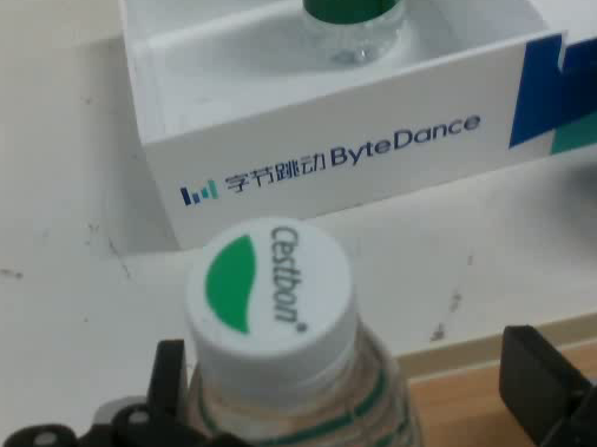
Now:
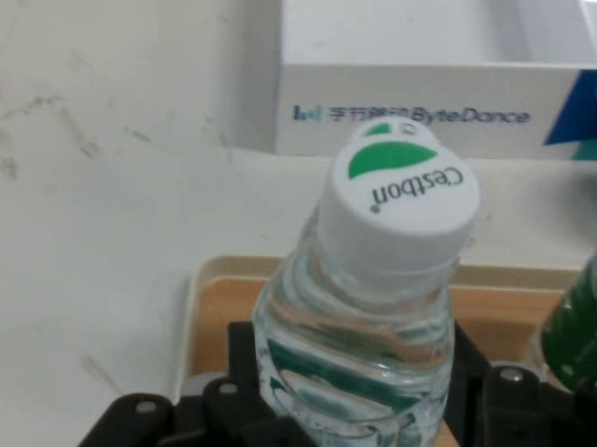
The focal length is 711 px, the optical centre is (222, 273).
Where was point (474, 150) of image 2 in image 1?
[425, 177]
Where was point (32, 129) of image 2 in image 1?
out of view
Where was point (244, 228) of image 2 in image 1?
hidden
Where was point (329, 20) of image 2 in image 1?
[212, 67]
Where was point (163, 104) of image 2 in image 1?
[33, 224]
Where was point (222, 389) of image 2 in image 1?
on the gripper
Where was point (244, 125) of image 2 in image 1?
[136, 223]
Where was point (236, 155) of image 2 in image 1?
[132, 264]
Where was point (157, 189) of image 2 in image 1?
[40, 338]
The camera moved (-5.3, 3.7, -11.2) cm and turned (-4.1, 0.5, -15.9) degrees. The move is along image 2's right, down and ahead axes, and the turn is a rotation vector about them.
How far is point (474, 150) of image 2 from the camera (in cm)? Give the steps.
Match in image 1: (425, 177)
Lens distortion: small
Corrected for the turn = (425, 177) rotated by (4.1, -0.5, 15.9) degrees = (446, 185)
Parallax in y = 185 - 150 = 35 px
Pixels from centre = 185 - 273 = -88 px
Depth = (focal length * move down - pixels from centre * move ahead) / parallax = (711 * 3.7 - (-88) * (-11.2)) / 35 = (2630.7 - 985.6) / 35 = 1645.1 / 35 = 47.0 cm
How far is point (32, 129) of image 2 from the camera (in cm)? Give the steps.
Match in image 1: out of view, so can't triangulate
Depth by eye ~ 50.6 cm
